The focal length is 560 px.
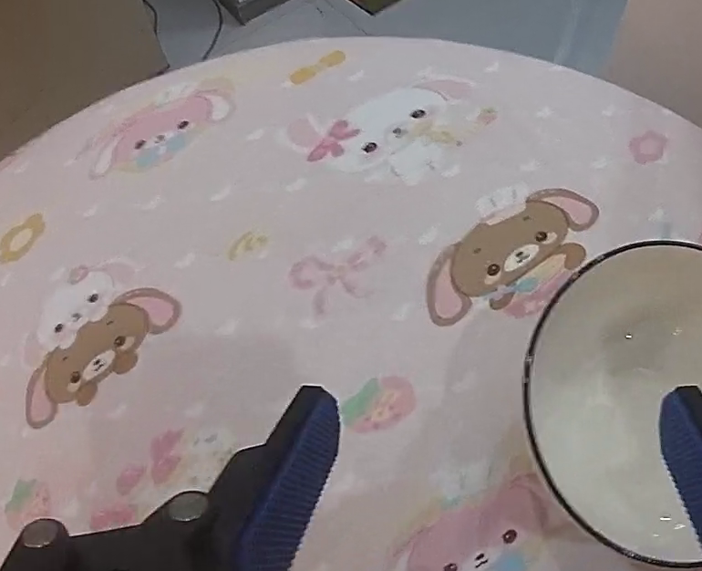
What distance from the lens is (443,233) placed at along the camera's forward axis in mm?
258

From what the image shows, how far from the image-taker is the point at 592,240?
0.819ft

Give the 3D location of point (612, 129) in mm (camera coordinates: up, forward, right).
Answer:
(87, 276, 141)

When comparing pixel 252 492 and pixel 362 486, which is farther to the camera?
pixel 362 486

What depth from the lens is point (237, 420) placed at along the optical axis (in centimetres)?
23.2

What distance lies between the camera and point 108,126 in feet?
1.00

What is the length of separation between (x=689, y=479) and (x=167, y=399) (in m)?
0.21

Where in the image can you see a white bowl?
(645,361)

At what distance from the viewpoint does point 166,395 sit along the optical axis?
0.785ft

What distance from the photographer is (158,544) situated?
0.07 m

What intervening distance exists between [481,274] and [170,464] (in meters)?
0.16

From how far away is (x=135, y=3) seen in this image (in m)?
1.05

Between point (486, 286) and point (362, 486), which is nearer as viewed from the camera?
point (362, 486)

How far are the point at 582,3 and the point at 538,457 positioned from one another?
152.3 cm

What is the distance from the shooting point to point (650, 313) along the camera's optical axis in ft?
0.63

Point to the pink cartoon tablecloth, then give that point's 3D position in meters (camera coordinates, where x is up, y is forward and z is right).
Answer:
[180, 198], at (0.043, 0.280, -0.090)

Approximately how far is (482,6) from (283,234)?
51.72 inches

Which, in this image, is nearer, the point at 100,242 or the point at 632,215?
the point at 632,215

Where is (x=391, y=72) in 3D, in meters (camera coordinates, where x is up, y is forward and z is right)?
(0.120, 0.302, 0.019)
